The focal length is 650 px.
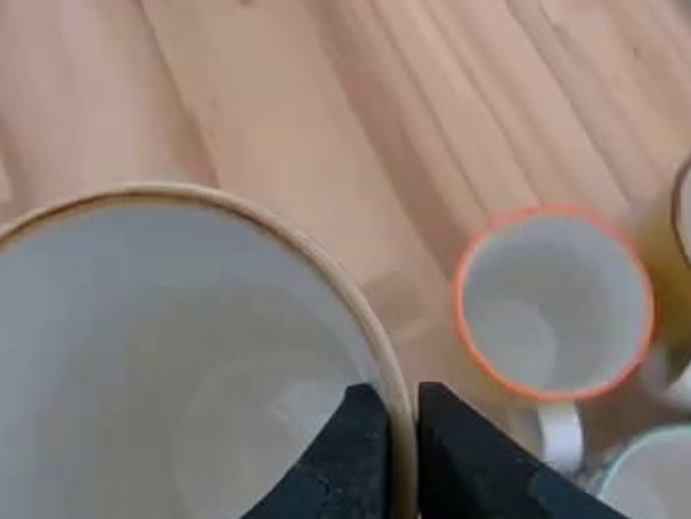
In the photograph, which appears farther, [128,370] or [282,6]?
[282,6]

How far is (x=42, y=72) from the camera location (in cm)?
49.8

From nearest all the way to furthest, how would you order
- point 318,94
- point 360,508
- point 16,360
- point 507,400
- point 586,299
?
point 360,508 → point 16,360 → point 507,400 → point 586,299 → point 318,94

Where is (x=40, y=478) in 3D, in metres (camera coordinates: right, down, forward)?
(-0.060, 0.043, 0.124)

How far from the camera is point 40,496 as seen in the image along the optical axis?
123 millimetres

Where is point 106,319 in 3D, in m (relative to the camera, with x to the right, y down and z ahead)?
(-0.048, 0.012, 0.130)

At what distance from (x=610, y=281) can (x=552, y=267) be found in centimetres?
3.4

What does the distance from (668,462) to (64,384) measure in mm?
241

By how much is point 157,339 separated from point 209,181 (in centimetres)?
33.6

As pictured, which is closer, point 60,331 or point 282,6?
point 60,331

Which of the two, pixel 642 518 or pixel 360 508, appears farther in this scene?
pixel 642 518

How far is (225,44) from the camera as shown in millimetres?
500

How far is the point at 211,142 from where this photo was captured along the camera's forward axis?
1.547ft

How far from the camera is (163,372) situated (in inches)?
5.56

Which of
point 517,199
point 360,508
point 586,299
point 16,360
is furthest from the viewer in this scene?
point 517,199

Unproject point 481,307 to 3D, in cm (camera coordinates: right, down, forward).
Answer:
(7.9, 2.8, 37.4)

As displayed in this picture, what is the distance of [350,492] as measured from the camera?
67mm

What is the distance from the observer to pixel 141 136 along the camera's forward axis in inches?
18.73

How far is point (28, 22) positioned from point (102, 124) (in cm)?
11.6

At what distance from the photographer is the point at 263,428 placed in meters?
0.145

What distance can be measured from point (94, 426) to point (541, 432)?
0.213 m

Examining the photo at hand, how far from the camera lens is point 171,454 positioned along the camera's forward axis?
144 mm

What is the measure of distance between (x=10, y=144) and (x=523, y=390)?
411 millimetres
